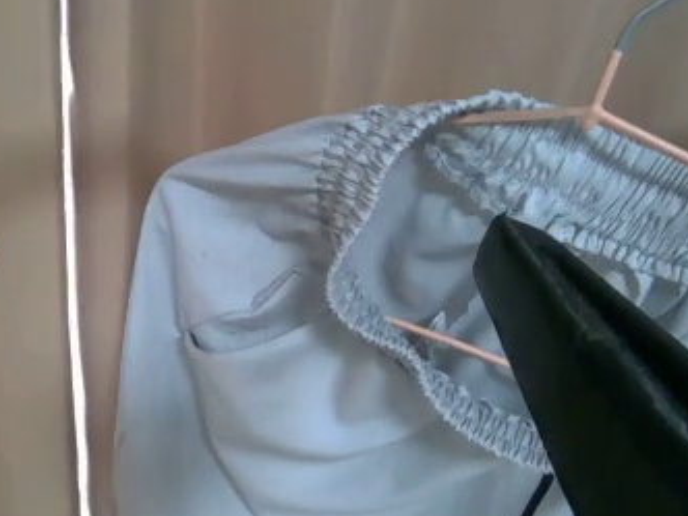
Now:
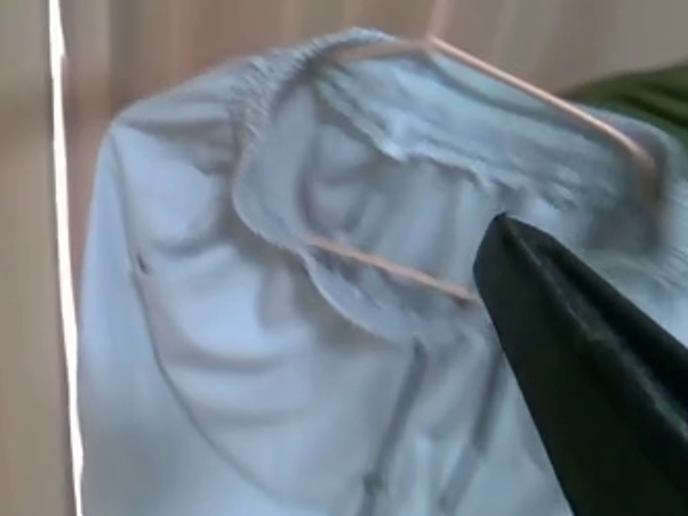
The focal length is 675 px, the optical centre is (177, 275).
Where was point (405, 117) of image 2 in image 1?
[539, 193]
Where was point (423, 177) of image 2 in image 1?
hidden
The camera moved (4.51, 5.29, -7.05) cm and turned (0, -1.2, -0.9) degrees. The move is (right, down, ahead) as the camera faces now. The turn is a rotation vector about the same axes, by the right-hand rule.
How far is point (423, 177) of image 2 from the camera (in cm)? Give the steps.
Match in image 1: hidden, so can't triangulate
Estimated depth: about 35.1 cm
